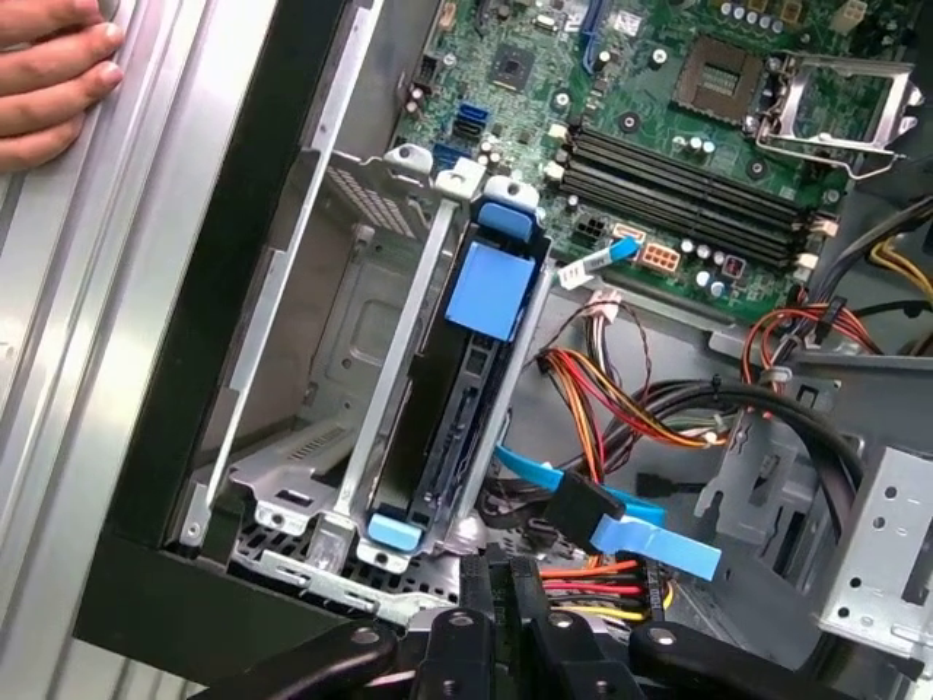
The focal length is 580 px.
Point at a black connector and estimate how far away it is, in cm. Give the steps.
Position in the image: (580, 502)
Edge pixels: (565, 539), (599, 486)
Size in the image = √((599 − 565)² + (539 − 486)²) = 63 px
Real size ≈ 1.5 cm
Distance = focal length × real size / size in the image = 580 × 1.5 / 63 = 13.8 cm
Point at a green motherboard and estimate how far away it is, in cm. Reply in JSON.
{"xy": [510, 59], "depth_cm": 31.6}
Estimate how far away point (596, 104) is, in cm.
31.7
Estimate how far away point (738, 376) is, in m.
0.332
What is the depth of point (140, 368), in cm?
34.7
